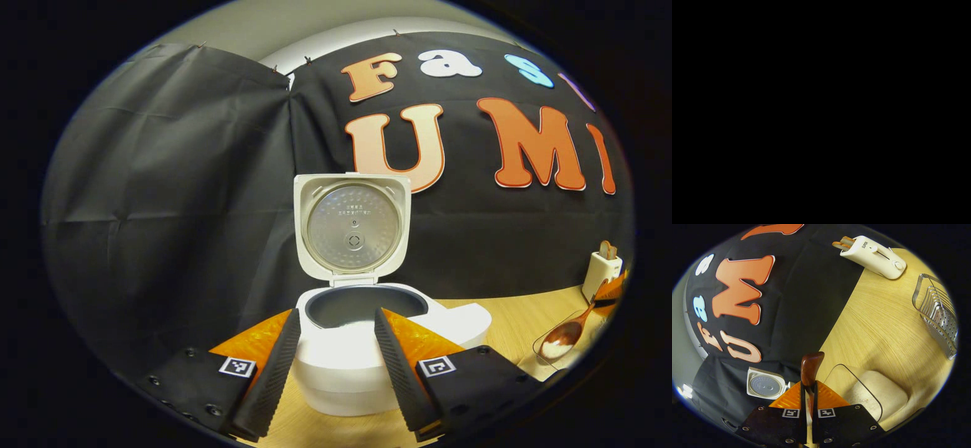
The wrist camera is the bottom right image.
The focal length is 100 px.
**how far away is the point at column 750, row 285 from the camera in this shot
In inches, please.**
About 11.4 in from the camera.

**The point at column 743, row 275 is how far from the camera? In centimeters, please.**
It's roughly 25.0 cm from the lens.

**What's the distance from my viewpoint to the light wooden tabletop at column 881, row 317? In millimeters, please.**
About 247 mm.

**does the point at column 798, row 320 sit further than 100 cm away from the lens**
No.

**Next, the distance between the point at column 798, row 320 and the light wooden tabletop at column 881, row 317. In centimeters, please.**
My estimate is 35.1 cm.

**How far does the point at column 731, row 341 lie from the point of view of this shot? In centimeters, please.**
The point at column 731, row 341 sits about 43.7 cm away.

